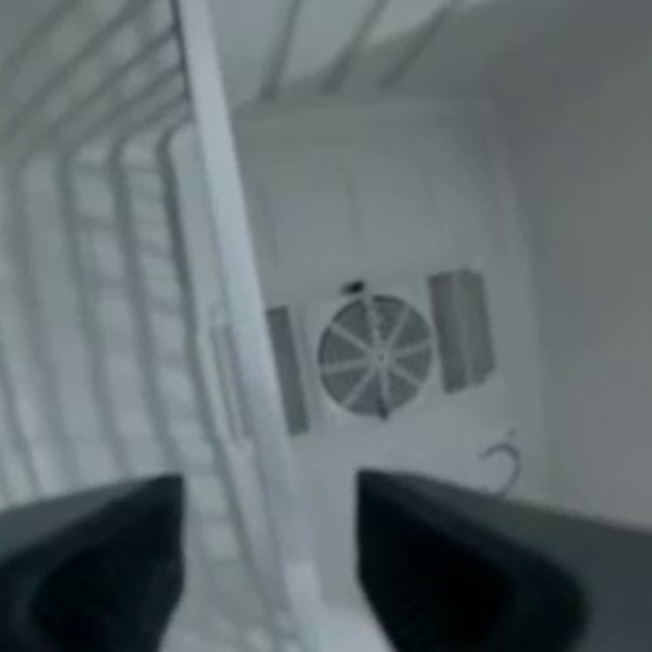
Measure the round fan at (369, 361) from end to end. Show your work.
Physical span ≈ 8.2 cm
Edge pixels: (340, 406), (408, 303)
Apparent span = sqrt((408 - 340)^2 + (406 - 303)^2) = 123 px
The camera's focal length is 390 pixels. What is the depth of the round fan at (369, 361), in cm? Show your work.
Distance from the camera = focal length * physical span / apparent span = 390 * 8.2 / 123 = 26.0 cm
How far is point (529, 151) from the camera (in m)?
0.232
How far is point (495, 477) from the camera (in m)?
0.264
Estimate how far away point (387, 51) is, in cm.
19.0
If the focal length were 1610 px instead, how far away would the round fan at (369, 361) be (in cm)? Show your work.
Distance from the camera = focal length * physical span / apparent span = 1610 * 8.2 / 123 = 107.3 cm
